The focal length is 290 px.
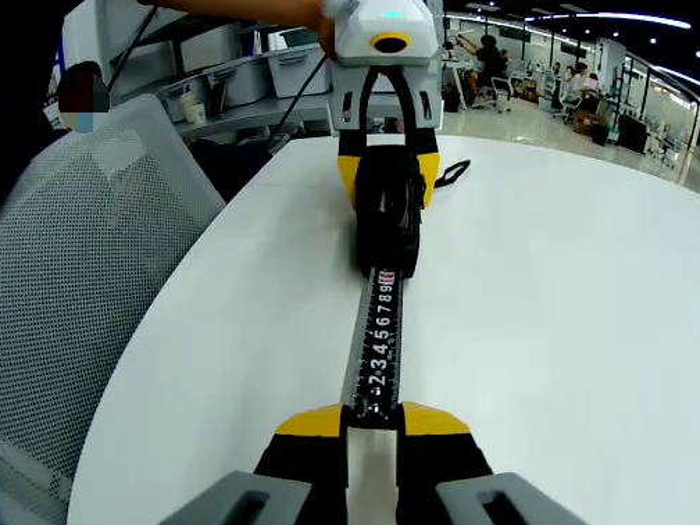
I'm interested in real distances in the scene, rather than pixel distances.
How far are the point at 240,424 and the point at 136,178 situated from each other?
11.04 inches

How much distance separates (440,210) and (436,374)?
0.603ft

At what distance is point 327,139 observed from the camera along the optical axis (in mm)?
500

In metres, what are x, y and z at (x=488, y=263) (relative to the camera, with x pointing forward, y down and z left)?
(0.226, 0.000, -0.115)

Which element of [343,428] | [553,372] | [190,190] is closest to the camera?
[343,428]

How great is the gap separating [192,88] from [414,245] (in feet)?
4.87

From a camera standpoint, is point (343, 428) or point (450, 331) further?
point (450, 331)

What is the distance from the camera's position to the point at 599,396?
123 mm

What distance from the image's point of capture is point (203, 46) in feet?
4.88

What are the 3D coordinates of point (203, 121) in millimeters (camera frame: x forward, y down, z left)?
(1088, -626, 667)

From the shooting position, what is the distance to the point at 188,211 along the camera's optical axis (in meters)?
0.32

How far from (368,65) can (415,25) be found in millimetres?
57

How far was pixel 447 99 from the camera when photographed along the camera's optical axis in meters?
3.49

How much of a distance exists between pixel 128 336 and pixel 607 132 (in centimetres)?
504.6

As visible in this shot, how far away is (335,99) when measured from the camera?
8.49 inches

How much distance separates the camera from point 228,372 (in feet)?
0.57

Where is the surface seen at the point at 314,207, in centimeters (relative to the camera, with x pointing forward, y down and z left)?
(31.7, -6.0, 3.9)

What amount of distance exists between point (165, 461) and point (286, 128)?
177.5cm

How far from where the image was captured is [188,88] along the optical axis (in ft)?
3.59

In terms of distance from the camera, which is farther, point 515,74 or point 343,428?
point 515,74

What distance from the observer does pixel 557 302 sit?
18.6cm

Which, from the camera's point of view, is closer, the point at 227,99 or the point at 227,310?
the point at 227,310

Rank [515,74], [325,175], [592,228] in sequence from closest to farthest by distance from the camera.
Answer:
[592,228] → [325,175] → [515,74]
